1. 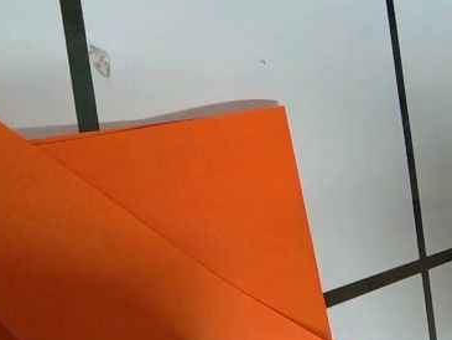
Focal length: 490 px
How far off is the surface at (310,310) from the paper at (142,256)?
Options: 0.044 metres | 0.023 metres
0.044 metres
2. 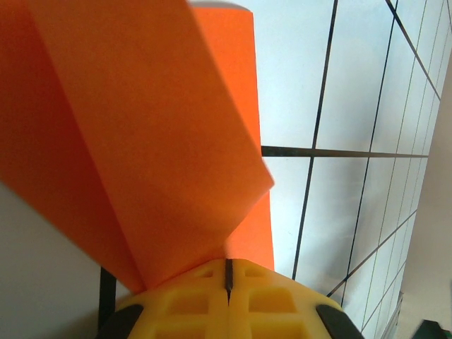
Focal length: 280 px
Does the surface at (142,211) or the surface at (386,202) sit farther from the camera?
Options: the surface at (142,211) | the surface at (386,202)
the surface at (386,202)
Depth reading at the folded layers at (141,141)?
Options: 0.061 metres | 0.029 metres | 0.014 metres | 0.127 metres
0.061 metres
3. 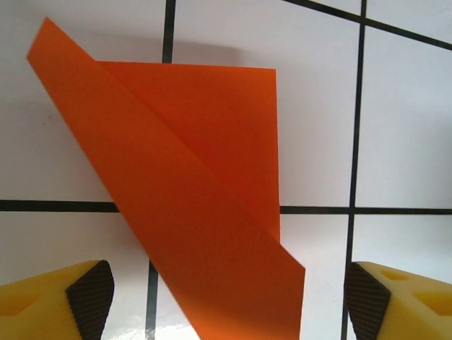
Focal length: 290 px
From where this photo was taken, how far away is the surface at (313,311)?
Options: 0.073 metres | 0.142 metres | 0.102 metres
0.142 metres
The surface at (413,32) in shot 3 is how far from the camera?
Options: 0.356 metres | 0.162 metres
0.162 metres
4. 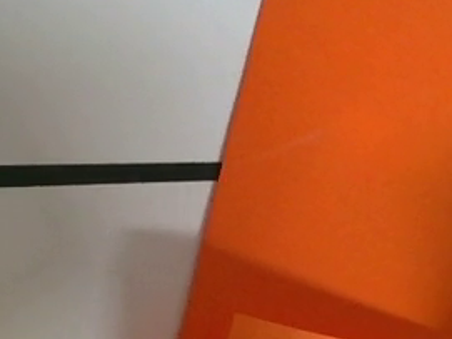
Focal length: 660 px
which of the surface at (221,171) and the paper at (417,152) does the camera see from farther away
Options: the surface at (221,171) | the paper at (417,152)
the paper at (417,152)
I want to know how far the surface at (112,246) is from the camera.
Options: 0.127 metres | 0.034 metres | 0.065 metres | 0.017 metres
0.127 metres
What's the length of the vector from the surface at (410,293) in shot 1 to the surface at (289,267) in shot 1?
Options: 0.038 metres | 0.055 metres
0.055 metres
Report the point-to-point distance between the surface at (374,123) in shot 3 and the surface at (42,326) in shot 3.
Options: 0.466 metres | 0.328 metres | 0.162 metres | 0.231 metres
0.162 metres
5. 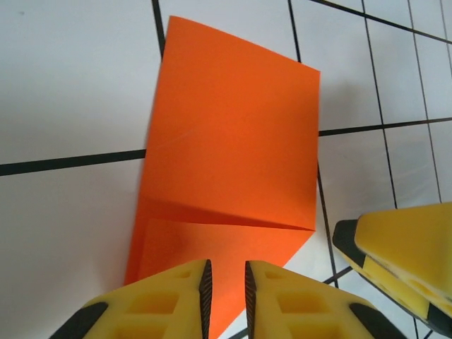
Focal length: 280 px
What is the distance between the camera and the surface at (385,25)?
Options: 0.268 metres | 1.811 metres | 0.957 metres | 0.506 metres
0.268 metres
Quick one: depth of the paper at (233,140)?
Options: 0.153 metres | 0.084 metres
0.153 metres
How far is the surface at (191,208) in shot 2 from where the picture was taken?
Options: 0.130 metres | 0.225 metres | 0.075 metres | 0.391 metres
0.075 metres
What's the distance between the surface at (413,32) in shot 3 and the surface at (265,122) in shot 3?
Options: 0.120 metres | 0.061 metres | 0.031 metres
0.120 metres
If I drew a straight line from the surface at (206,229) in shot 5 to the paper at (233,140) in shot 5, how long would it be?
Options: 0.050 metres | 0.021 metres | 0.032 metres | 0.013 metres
0.050 metres
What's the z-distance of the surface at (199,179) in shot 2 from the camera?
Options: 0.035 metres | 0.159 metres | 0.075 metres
0.075 metres
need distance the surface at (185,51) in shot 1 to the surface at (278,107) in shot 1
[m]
0.024 metres
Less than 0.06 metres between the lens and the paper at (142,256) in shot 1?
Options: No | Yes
No
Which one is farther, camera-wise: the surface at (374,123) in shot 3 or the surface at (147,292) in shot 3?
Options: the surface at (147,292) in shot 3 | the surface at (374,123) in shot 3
the surface at (374,123) in shot 3
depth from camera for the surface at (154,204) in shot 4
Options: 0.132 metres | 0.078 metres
0.132 metres
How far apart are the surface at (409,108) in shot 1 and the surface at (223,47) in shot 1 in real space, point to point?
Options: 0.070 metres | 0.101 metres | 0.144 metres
0.070 metres
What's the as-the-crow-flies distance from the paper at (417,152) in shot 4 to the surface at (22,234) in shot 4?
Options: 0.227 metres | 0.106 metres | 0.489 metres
0.106 metres
